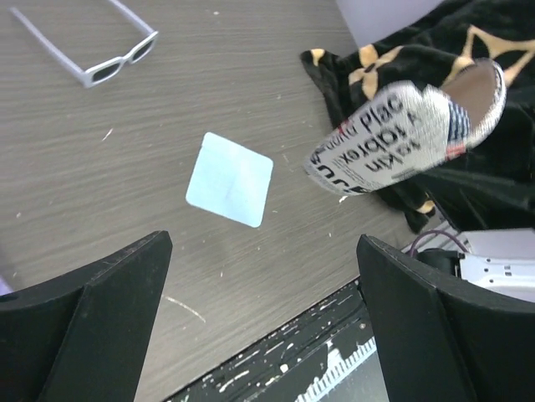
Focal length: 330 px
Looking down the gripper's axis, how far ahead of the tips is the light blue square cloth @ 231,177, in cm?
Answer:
Approx. 31.0 centimetres
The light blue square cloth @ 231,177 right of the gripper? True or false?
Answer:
False
